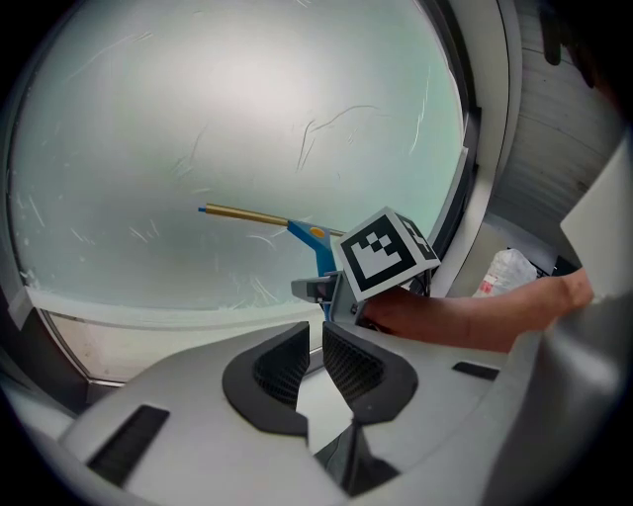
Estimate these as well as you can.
How much distance separates the camera from the spot at pixel (347, 203)?
313 mm
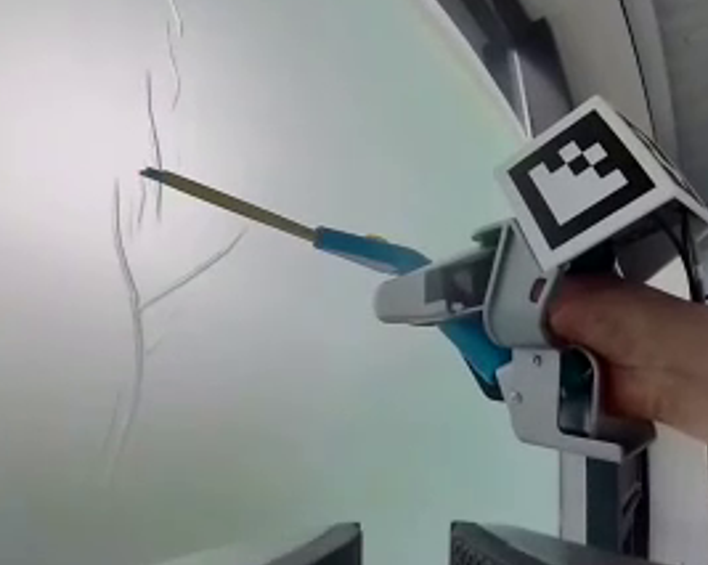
How much distance separates the camera from the spot at pixel (202, 309)?
247 mm
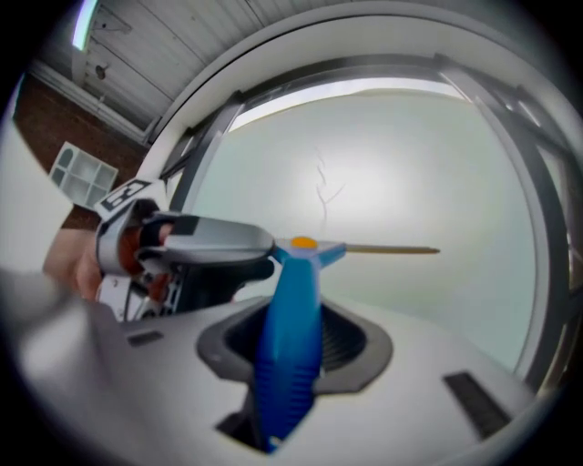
How much distance separates the camera from the spot at pixel (388, 237)?
302 mm
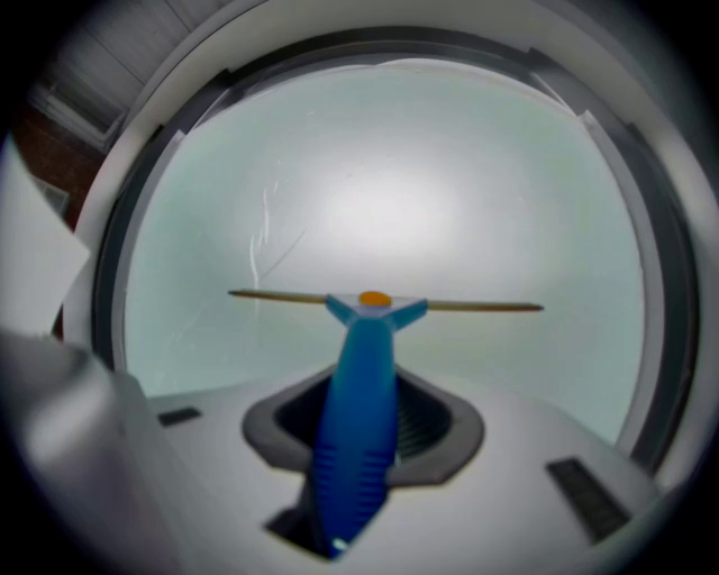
How much distance separates the camera from the spot at pixel (512, 234)?
167 mm
